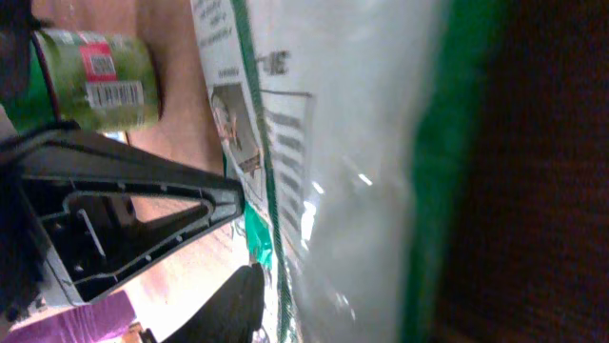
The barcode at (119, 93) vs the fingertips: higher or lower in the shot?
higher

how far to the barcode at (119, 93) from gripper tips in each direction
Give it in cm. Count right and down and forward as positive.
-11.8, -3.4, 12.6

